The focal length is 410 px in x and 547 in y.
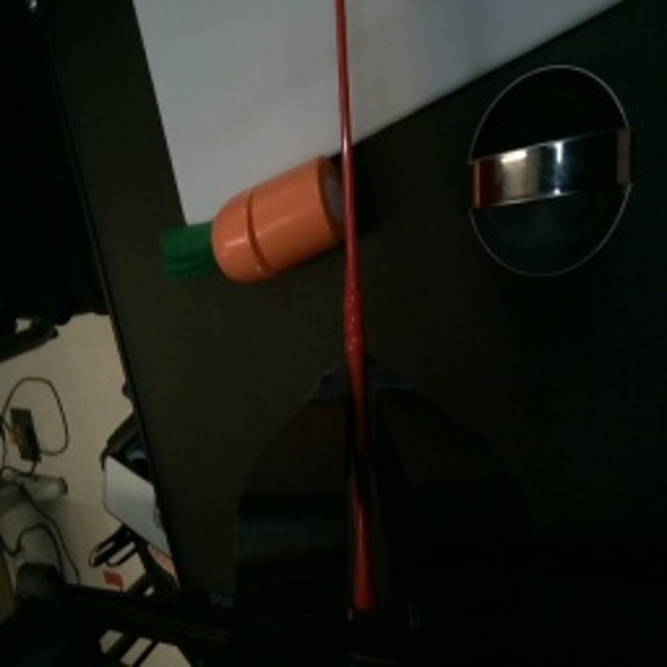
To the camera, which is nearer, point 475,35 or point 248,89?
point 475,35

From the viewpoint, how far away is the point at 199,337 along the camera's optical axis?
28.5 centimetres

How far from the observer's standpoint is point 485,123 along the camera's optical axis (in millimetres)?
173

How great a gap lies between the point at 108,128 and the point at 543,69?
0.283m

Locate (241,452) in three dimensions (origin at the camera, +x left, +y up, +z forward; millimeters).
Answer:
(67, -62, 285)

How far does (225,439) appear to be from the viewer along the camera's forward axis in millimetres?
290

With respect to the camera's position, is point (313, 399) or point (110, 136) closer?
point (313, 399)

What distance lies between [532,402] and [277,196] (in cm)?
14.5

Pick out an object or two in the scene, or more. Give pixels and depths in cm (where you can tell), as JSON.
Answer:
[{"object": "toy carrot", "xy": [261, 225], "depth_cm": 20.9}, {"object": "round metal cutter", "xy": [553, 170]}, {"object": "red knife", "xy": [350, 199]}]

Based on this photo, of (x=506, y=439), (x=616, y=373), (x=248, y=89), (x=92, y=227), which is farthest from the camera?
(x=92, y=227)

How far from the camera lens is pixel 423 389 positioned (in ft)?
0.705

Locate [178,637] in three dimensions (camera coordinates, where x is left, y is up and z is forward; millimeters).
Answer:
(141, -203, 362)

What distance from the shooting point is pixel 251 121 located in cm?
23.4

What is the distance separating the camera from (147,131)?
27.5 centimetres

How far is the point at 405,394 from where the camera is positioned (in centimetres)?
11.1

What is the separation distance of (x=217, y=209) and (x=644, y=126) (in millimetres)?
218

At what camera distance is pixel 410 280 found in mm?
208

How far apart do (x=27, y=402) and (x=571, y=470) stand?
208.5 centimetres
